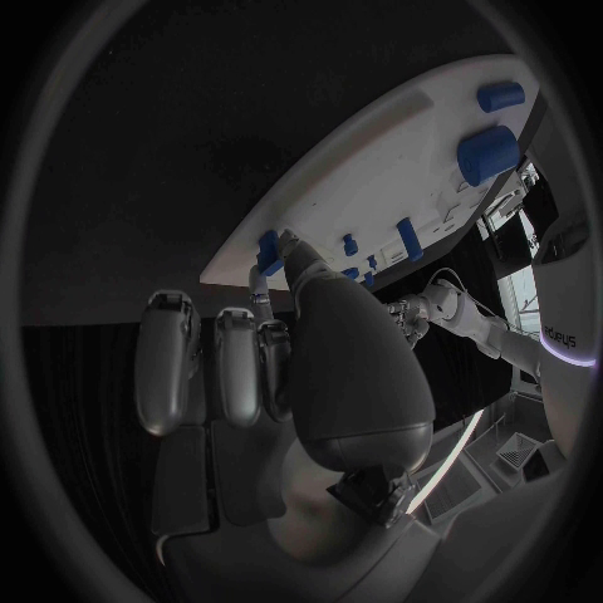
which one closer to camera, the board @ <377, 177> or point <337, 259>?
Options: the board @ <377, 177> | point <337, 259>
the board @ <377, 177>
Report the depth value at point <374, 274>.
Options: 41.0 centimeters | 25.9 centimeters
41.0 centimeters
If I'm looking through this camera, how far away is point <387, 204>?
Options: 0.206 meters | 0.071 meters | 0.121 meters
0.121 meters
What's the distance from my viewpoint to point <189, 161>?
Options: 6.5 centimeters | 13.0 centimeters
6.5 centimeters
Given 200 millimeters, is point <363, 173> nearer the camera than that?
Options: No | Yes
Yes
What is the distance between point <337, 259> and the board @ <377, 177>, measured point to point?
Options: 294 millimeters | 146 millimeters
146 millimeters
